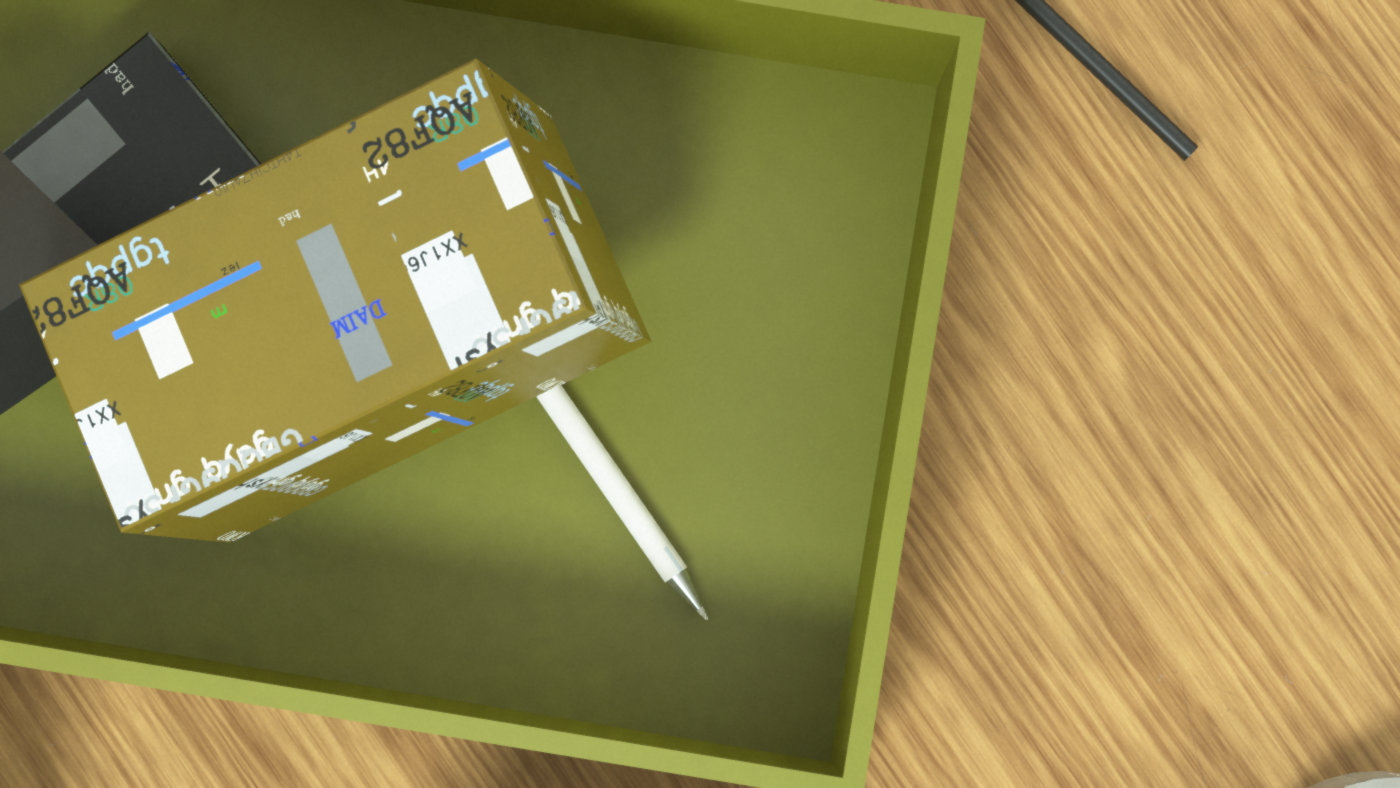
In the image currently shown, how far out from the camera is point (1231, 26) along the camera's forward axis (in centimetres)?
80.8

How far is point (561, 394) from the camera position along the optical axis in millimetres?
791

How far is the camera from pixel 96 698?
794mm

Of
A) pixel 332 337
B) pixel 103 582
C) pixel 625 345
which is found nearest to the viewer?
pixel 332 337

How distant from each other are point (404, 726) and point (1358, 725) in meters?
0.27

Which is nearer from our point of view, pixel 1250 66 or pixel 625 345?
pixel 625 345

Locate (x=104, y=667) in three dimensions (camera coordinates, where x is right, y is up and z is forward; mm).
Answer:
(-148, -68, 720)

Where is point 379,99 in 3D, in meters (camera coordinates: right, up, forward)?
(-0.089, 0.082, 0.803)

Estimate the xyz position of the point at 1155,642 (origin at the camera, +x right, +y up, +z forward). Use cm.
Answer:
(12.5, -6.8, 79.5)

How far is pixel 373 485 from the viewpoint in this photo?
795 mm

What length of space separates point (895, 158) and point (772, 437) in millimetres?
85

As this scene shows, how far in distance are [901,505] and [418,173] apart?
14.8 cm

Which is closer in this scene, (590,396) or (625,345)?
(625,345)

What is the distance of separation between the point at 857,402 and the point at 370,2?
0.17 meters

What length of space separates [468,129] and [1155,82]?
8.79 inches

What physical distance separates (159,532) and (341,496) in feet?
0.31

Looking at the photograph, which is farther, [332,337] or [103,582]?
[103,582]

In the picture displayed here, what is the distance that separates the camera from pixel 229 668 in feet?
2.51

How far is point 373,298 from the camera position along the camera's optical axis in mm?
679

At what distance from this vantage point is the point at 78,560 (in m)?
0.79

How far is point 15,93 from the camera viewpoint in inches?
31.62

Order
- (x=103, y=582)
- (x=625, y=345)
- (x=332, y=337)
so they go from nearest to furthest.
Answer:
(x=332, y=337) → (x=625, y=345) → (x=103, y=582)

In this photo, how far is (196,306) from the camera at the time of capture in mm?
687
